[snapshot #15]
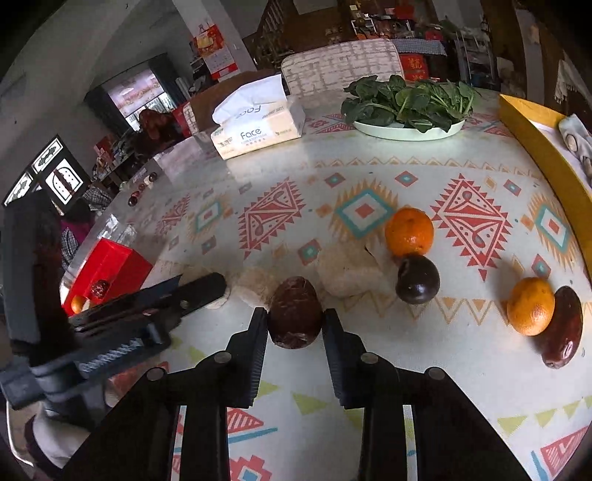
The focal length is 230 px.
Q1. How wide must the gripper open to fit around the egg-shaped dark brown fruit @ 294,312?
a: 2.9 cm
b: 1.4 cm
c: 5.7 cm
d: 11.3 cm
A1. a

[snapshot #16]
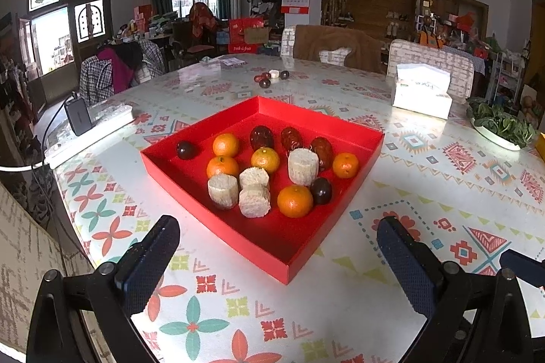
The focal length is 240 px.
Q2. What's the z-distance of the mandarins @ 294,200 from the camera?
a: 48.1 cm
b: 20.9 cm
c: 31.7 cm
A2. b

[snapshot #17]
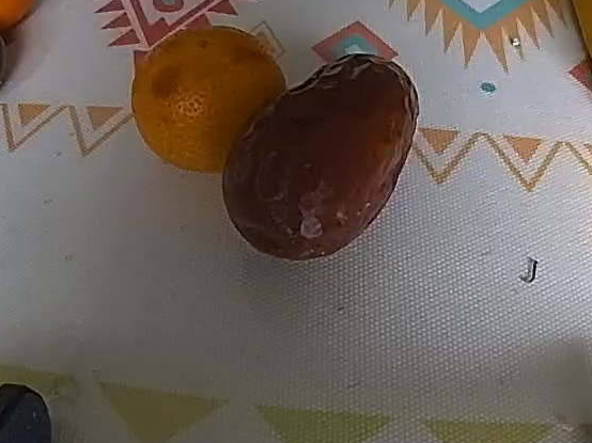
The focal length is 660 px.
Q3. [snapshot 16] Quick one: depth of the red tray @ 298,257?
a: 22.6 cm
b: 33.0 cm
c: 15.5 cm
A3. c

